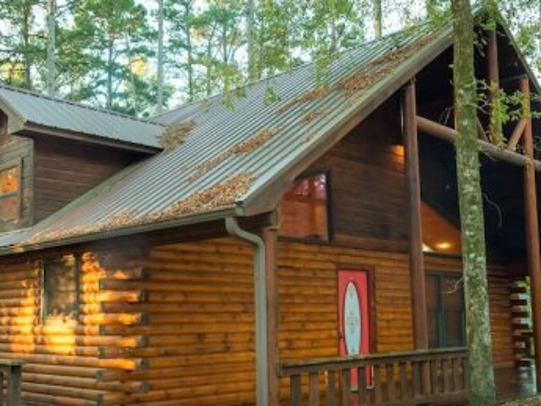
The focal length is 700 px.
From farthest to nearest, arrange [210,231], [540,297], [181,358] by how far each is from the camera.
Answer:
[540,297]
[181,358]
[210,231]

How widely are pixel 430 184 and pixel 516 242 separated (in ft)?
11.0

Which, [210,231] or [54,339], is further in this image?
[54,339]

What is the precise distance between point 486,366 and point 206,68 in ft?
78.9

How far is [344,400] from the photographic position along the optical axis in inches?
334

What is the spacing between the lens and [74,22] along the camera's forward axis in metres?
27.4

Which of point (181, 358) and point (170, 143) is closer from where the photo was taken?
point (181, 358)

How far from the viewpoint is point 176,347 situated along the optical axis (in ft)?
32.4

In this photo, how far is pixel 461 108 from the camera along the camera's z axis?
347 inches

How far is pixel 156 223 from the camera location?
7958 mm

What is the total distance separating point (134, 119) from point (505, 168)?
7455 millimetres

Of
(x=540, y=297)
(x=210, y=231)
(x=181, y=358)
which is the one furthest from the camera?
(x=540, y=297)

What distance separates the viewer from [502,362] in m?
17.0

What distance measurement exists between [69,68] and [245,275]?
21363 mm

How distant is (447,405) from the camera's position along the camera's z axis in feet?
35.3

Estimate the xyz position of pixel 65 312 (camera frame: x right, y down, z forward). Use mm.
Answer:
(-3045, 1627, 10256)

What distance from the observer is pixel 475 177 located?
28.8ft

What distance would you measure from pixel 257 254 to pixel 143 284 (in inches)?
102

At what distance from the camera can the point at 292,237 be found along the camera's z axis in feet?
38.0

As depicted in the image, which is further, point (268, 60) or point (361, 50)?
point (361, 50)

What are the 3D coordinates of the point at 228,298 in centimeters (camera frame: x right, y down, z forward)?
(-65, 146, 1077)

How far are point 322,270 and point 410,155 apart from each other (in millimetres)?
2977

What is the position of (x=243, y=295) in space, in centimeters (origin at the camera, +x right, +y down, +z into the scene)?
(-42, 144, 1100)
